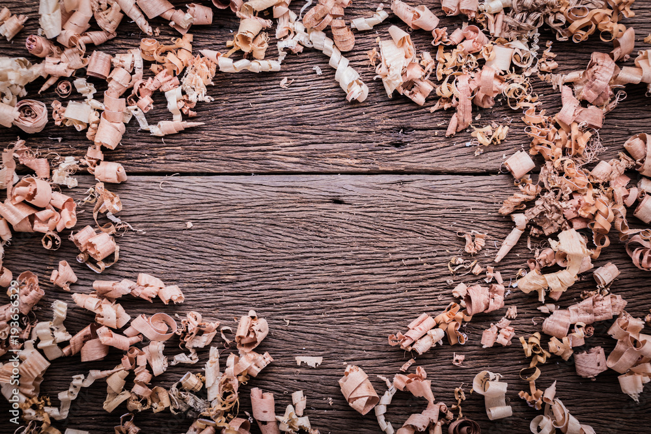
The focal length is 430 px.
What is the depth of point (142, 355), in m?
0.34
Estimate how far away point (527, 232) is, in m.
0.35
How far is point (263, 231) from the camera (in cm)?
34.8
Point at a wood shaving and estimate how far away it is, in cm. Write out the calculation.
Position in the image: (358, 390)
Opposite edges: (346, 366), (369, 410)
Size in pixels = √((369 - 346)² + (410 - 366)²) = 50 px
Physical size ≈ 3.8 cm
Depth = focal length · physical size / size in pixels = 430 · 3.8 / 50 = 32.7 cm
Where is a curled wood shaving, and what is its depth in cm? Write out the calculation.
Position in the image: (560, 276)
Opposite edges: (528, 293), (582, 238)
Size in pixels = √((582 - 528)² + (293 - 238)²) = 77 px
Physical size ≈ 5.9 cm
Depth = focal length · physical size / size in pixels = 430 · 5.9 / 77 = 32.9 cm
